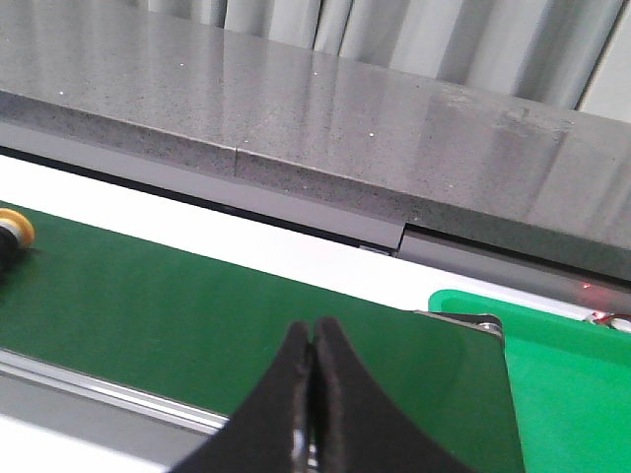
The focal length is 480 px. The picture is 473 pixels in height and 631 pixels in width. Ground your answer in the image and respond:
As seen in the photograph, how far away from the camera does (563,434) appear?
422 millimetres

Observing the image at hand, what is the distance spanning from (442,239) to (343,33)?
645mm

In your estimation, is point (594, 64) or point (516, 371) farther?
point (594, 64)

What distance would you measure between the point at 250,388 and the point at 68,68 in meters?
0.59

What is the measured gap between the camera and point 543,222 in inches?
21.99

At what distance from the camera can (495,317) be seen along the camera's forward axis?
1.429 ft

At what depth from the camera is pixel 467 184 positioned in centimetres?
61.2

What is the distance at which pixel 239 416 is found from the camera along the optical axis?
0.242 feet

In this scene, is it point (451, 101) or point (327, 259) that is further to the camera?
point (451, 101)

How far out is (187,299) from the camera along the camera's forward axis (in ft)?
1.28

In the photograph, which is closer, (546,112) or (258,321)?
(258,321)

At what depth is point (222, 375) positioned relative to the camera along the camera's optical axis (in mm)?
333

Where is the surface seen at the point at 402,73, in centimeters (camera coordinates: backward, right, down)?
(-105.7, 19.6, -32.9)

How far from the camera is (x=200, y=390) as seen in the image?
0.32 m

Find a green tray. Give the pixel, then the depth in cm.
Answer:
(572,373), 48.7 cm

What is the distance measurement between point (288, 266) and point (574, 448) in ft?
1.05

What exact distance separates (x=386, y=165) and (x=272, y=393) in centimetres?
56.3

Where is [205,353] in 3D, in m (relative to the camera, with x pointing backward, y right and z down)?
(-0.347, -0.076, 0.091)
